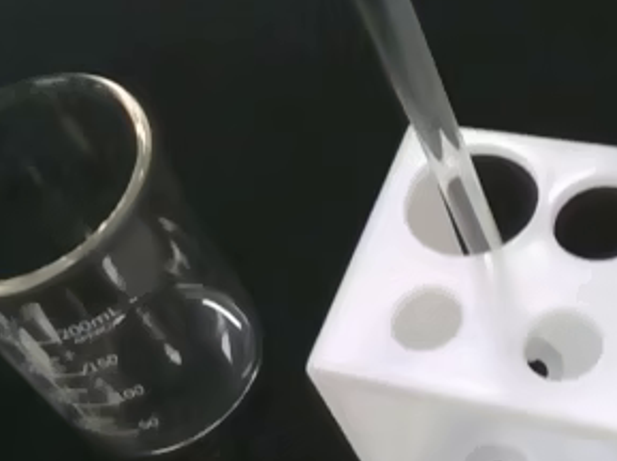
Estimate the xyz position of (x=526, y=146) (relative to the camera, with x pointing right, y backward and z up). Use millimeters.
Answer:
(51, -301, 20)

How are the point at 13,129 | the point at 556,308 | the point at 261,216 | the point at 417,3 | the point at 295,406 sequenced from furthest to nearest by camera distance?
the point at 417,3 → the point at 261,216 → the point at 295,406 → the point at 13,129 → the point at 556,308

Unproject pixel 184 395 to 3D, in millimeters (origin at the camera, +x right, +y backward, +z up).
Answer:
(-34, -369, -46)

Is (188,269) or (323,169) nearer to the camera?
(188,269)

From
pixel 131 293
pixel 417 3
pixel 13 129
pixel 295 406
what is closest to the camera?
pixel 131 293

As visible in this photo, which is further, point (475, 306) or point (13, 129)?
point (13, 129)

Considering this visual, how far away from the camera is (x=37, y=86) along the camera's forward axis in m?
0.35

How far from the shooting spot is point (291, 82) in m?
0.46

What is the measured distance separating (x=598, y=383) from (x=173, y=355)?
0.13 meters

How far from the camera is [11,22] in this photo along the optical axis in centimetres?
52.0

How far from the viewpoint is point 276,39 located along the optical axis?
0.47 meters

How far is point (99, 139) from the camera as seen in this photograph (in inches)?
13.76

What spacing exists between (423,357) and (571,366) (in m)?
0.03

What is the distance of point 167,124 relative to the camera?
18.24 inches

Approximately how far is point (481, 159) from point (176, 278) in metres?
0.09

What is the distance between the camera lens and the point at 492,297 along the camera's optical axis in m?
0.28

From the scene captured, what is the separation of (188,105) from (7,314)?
0.16 m

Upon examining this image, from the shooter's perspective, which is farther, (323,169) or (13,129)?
(323,169)

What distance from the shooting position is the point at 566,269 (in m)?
0.28

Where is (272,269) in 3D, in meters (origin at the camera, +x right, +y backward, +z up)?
(-0.011, -0.413, -0.012)

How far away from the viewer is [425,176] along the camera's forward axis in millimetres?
308

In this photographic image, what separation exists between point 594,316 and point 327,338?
58 mm

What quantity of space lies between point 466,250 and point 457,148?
0.179 ft
